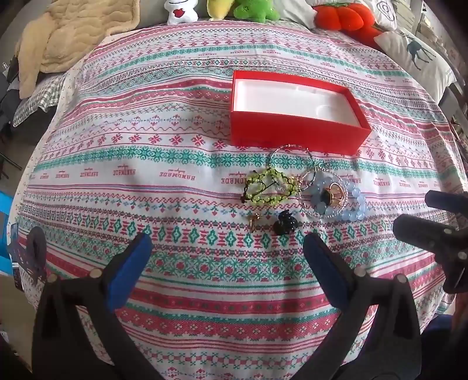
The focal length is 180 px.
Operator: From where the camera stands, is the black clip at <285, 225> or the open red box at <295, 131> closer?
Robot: The black clip
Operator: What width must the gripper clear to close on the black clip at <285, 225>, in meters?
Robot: Approx. 0.024 meters
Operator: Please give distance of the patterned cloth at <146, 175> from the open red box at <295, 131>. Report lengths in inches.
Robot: Approx. 6.9 inches
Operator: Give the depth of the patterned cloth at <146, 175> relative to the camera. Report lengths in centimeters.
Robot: Approx. 19.1 centimeters
